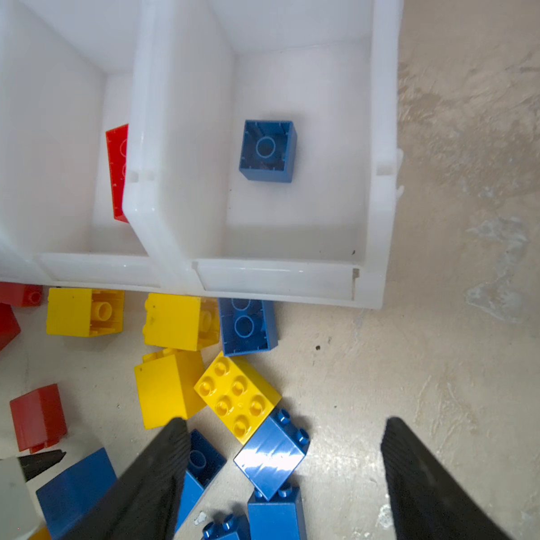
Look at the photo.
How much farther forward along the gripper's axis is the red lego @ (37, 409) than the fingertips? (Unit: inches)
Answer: Approximately 4.1 in
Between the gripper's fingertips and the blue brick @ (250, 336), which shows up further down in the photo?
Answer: The gripper's fingertips
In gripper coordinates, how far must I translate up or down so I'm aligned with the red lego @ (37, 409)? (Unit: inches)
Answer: 4.4 in down
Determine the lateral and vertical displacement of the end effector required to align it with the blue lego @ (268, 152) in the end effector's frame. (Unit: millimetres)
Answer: 13 mm to the left / 62 mm up
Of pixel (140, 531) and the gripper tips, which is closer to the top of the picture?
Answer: The gripper tips
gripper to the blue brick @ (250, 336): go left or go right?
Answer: Left
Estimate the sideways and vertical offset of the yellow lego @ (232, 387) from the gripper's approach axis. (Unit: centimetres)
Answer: 3.5 cm to the left / 6.2 cm down
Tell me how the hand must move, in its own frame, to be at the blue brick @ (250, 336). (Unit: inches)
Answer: 1.0 in to the left / 1.5 in down / 3.9 in forward
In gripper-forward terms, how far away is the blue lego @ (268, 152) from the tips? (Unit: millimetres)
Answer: Approximately 148 mm
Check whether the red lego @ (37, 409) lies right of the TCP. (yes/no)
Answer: No
